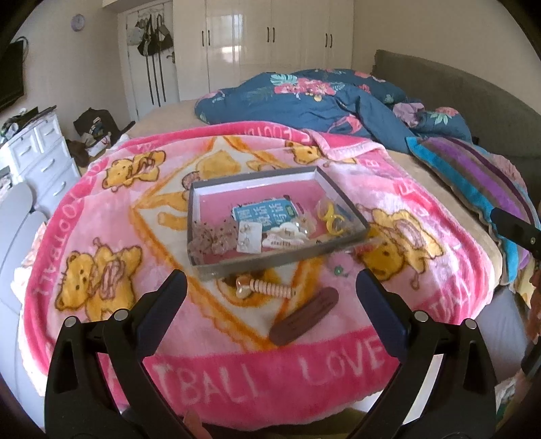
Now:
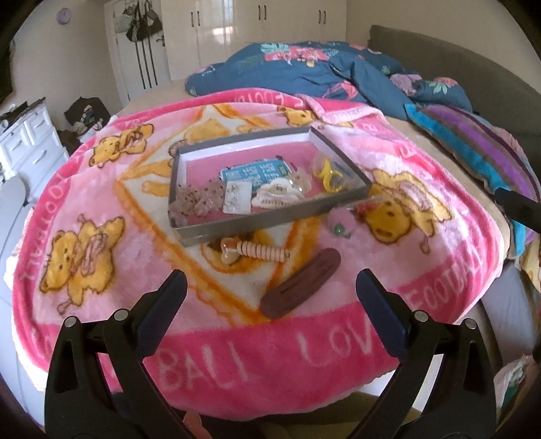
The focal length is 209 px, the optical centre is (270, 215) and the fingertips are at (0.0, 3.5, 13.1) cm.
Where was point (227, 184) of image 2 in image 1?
[239, 224]
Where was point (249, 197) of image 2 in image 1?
[260, 237]
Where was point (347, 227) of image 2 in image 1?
[345, 268]
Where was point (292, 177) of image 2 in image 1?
[299, 220]
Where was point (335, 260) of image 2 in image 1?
[333, 298]
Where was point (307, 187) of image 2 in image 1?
[312, 229]
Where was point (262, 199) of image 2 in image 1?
[272, 241]
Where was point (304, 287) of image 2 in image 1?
[306, 320]
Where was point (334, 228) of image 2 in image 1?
[334, 269]
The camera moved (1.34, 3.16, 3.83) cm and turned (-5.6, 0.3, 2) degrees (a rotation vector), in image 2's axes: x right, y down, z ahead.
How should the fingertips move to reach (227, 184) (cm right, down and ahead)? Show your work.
In image 1: (239, 224)
Lens distortion: small
Without the rotation = (239, 224) rotated by (5.6, -0.3, -2) degrees = (238, 205)
Parallax in y = 205 − 184 = 21 px
Pixels from centre = 205 − 215 = -10 px
Depth = (focal length × move down − pixels from centre × move ahead) / parallax = (209 × 3.16 − (-10) × 3.83) / 21 = (660.44 − (-38.3)) / 21 = 698.74 / 21 = 33.3 cm
Right of the camera ≈ -7.1 cm
Down from the camera ≈ -5.0 cm
Offset = (right, down, depth) − fingertips = (-7.1, -5.0, 33.3) − (0.0, 3.5, 13.1) = (-7.1, -8.5, 20.2) cm
If I closed now, would that point be between the fingertips? no
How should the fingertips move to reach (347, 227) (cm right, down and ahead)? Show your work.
In image 1: (345, 268)
Lens distortion: too large to triangulate
Depth by eye ≈ 26.0 cm
Right of the camera ≈ 10.1 cm
Down from the camera ≈ 1.6 cm
Offset = (right, down, depth) − fingertips = (10.1, 1.6, 26.0) − (0.0, 3.5, 13.1) = (10.1, -1.9, 12.9) cm
If I closed now, would that point be between the fingertips? no
